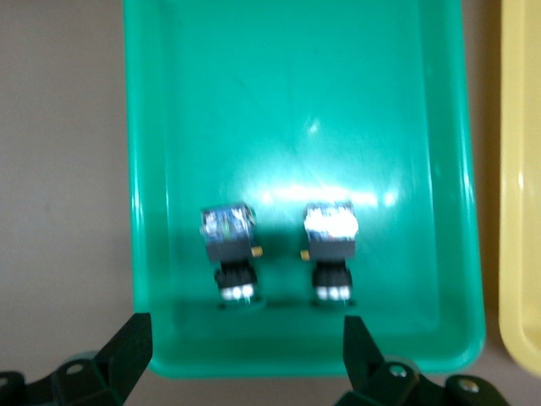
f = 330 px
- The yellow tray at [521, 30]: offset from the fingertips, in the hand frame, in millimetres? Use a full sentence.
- The hand-frame displacement from the fingertips to the yellow tray at [521, 30] is 183 mm to the right, 172 mm up and 79 mm forward.
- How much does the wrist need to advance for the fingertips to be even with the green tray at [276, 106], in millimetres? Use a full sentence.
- The forward offset of the green tray at [276, 106] from the gripper's fingertips along the gripper's axis is 116 mm.
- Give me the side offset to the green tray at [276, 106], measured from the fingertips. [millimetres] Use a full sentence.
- For the fingers to line up with the green tray at [276, 106], the hand should shift 15 mm to the right.
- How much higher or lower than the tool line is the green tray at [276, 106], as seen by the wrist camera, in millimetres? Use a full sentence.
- Measured in the wrist cam image, the green tray at [276, 106]'s vertical distance from the end effector's aim line is 127 mm up.
